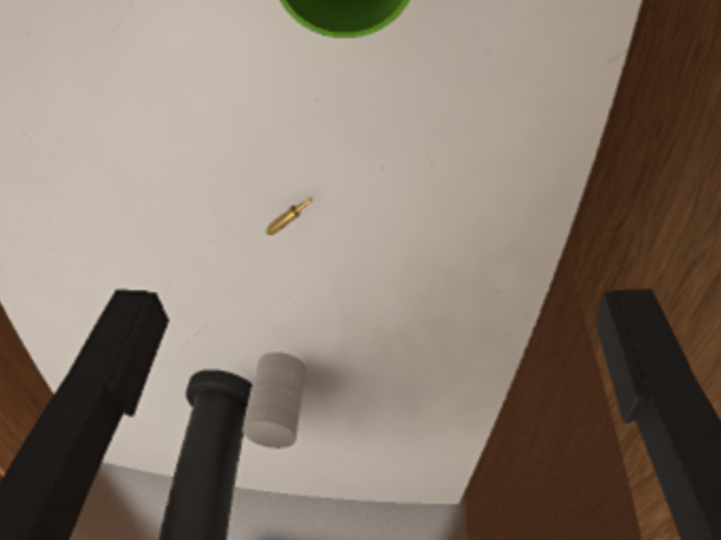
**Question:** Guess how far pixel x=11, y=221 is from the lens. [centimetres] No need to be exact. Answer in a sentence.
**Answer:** From where the picture was taken, pixel x=11, y=221 is about 47 centimetres away.

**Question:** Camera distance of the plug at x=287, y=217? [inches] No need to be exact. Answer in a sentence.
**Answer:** The z-distance from the camera to the plug at x=287, y=217 is 17 inches.

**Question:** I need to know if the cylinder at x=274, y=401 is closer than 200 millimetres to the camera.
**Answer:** no

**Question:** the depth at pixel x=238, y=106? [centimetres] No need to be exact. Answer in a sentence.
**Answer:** In camera coordinates, pixel x=238, y=106 has a depth of 37 centimetres.

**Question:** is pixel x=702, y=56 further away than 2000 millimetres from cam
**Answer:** no

